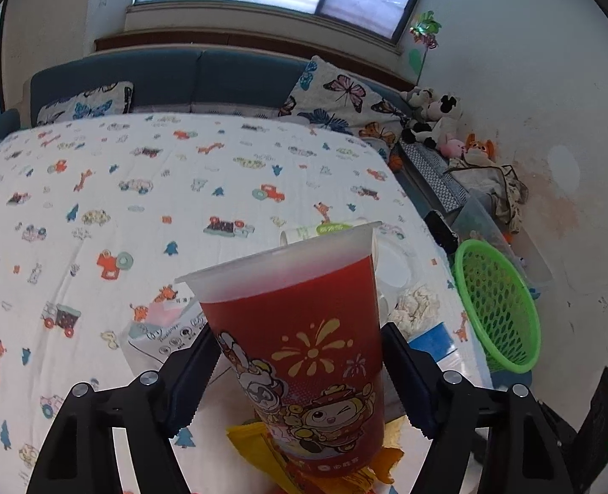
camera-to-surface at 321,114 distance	107.0 centimeters
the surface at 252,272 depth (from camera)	7.4 centimeters
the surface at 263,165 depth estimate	39.8 centimeters
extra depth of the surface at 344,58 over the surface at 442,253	85.1 centimeters
